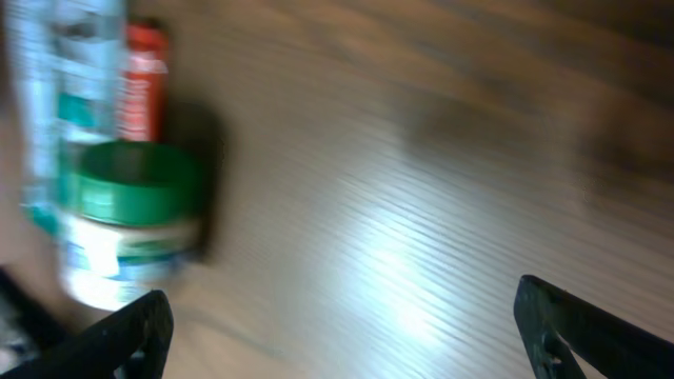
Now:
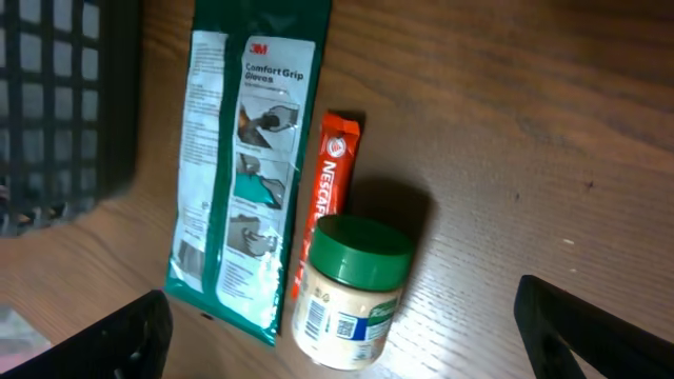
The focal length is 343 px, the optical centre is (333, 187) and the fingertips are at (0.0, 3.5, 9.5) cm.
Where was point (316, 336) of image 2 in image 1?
[77, 274]
